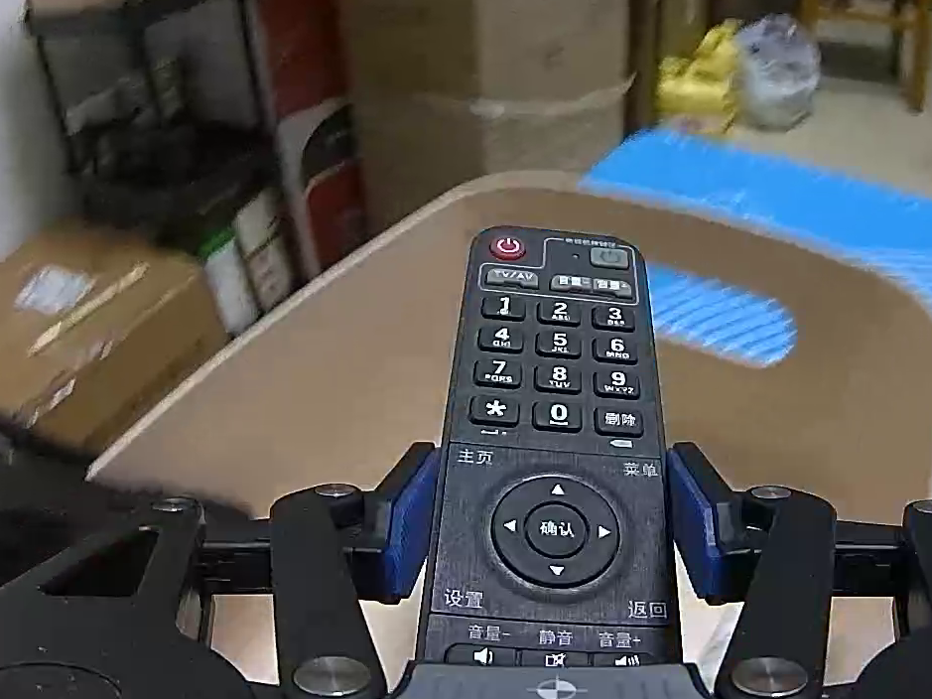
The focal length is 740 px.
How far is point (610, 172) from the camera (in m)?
0.560
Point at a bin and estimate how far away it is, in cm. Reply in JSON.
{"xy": [325, 393], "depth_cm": 25.9}
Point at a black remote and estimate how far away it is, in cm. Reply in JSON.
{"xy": [551, 568], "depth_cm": 10.1}
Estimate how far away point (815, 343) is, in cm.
27.4
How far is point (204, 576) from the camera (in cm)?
7.8
